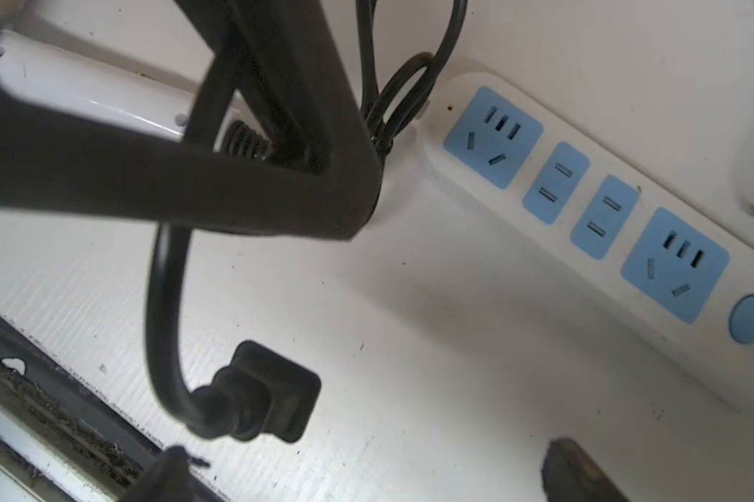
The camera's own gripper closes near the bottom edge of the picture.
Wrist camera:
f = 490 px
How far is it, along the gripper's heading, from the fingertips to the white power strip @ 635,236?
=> ~12.0cm
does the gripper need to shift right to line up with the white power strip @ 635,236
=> yes
